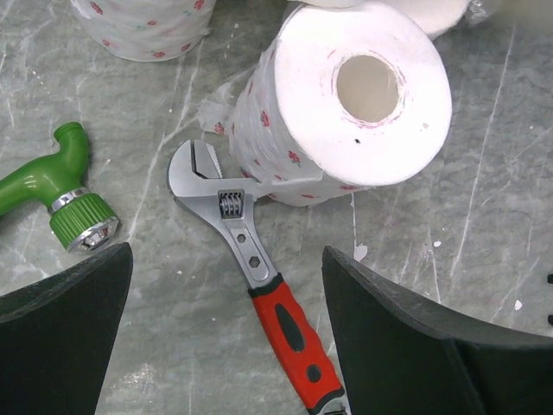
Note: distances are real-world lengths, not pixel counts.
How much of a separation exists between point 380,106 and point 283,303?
15.8cm

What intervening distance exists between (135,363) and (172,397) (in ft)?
0.123

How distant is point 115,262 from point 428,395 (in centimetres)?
10.0

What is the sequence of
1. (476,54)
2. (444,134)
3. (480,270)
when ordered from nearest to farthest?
(444,134), (480,270), (476,54)

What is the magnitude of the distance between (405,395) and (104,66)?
0.292m

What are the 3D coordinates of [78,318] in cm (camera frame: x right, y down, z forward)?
(-5.3, 3.0, 9.4)

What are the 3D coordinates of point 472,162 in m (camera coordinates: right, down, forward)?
(0.189, -0.043, 0.380)

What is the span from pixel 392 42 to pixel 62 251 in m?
0.254

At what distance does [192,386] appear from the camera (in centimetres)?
27.3

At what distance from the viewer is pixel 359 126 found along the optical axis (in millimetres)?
207

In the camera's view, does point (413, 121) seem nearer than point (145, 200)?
Yes

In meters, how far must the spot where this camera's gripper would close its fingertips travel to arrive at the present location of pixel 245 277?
0.143

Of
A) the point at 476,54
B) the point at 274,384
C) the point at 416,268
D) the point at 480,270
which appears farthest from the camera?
the point at 476,54

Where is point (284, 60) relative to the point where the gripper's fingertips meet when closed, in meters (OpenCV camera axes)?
(0.024, -0.096, 0.049)

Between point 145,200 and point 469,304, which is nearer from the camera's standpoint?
point 145,200

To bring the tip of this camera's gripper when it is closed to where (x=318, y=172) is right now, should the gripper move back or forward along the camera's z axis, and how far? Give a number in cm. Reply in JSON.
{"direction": "forward", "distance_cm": 5.6}

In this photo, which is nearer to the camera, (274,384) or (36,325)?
(36,325)

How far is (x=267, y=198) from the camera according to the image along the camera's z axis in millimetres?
308

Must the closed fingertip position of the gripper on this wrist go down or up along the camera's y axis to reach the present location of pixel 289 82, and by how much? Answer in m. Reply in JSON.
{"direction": "up", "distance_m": 0.084}

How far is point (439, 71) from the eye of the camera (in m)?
0.228

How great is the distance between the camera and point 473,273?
0.367 meters

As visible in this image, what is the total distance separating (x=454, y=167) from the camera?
0.373 m

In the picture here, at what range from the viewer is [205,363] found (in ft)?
0.911

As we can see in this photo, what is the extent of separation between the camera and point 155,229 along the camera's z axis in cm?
27.6

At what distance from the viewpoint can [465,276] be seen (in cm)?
36.4

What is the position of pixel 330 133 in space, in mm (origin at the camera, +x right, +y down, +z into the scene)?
(28, -39, 201)

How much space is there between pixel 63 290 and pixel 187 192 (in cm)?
18.6
